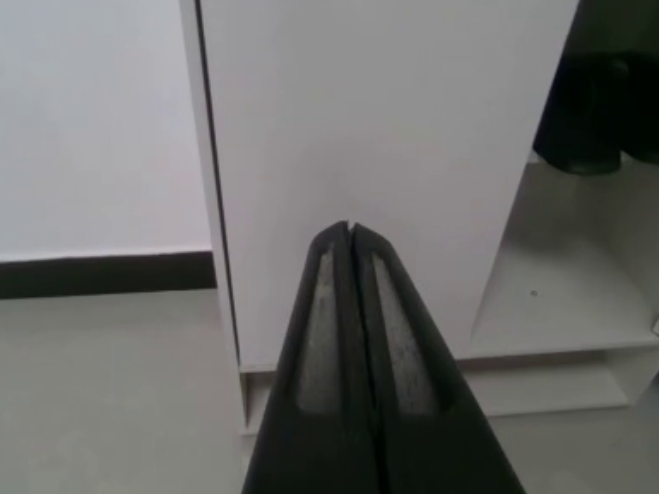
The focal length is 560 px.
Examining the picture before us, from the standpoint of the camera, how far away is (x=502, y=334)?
0.675m

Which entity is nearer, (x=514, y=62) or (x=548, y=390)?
(x=514, y=62)

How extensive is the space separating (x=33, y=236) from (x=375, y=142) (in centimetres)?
59.2

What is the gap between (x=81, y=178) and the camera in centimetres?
73.9

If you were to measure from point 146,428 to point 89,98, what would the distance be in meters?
0.423

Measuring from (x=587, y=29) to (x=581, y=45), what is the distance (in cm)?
1.8

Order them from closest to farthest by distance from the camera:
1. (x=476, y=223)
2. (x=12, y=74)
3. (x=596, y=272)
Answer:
(x=476, y=223) < (x=12, y=74) < (x=596, y=272)

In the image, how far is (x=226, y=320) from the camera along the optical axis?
0.518 meters

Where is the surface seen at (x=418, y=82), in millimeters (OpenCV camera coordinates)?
(62, -114, 397)

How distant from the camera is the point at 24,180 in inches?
28.67

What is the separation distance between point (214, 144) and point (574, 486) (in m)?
0.608

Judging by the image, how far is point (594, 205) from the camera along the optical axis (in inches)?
32.59

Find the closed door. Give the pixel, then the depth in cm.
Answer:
[356, 123], 40.9 cm

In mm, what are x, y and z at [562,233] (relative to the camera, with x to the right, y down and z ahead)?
(330, -19, 810)

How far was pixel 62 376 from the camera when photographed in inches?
29.84

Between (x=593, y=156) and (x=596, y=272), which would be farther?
(x=596, y=272)

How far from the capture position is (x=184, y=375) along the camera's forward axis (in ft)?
2.527

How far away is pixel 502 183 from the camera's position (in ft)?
1.550
